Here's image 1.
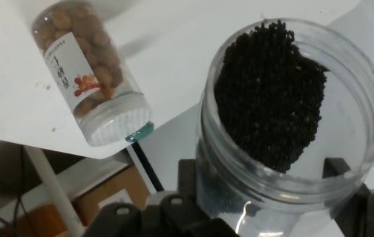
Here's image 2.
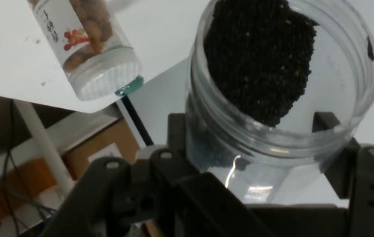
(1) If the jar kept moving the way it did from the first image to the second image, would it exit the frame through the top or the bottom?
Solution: The top
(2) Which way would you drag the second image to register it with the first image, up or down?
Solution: Down
